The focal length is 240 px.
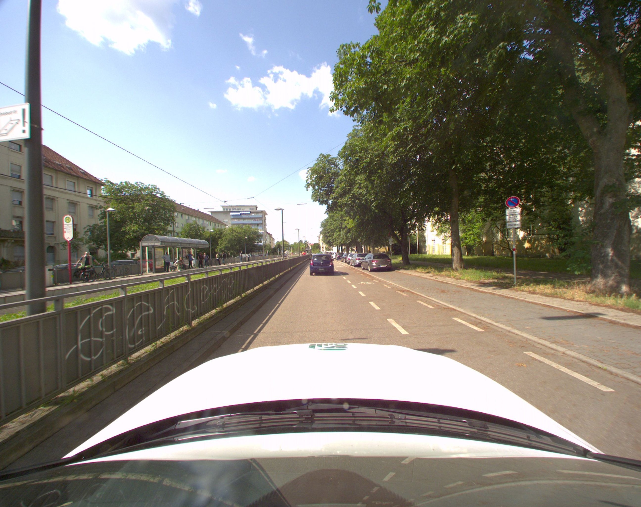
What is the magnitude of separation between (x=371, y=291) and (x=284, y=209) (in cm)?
1043

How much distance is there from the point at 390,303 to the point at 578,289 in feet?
17.9

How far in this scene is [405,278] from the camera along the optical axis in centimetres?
1339

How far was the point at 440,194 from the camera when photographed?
14111 mm

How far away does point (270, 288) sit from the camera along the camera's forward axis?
9.90m

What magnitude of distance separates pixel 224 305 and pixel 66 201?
166ft

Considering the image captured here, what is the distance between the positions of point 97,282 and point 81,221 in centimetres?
3857

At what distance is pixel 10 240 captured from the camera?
2971cm

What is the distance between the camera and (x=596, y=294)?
6.29 meters

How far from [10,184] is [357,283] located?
46725 millimetres

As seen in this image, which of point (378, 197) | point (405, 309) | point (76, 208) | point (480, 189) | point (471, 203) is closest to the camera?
point (405, 309)

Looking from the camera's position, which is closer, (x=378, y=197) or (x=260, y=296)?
(x=260, y=296)

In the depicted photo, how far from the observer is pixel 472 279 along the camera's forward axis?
36.3 ft

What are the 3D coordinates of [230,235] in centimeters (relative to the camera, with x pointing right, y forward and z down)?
(-2638, 6667, -454)

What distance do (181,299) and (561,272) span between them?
51.3ft

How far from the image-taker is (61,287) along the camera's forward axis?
11496 mm

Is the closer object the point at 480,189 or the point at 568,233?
the point at 568,233

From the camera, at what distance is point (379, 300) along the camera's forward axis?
757cm

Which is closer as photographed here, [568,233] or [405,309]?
[405,309]

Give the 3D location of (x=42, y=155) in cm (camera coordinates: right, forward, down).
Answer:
(-257, 218, -87)

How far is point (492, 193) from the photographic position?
14.1 metres

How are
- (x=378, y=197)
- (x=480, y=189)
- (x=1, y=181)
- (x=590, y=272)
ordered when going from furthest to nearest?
(x=1, y=181) → (x=480, y=189) → (x=378, y=197) → (x=590, y=272)

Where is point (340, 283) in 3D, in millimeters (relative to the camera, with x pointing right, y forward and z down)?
(778, 12072, 1555)
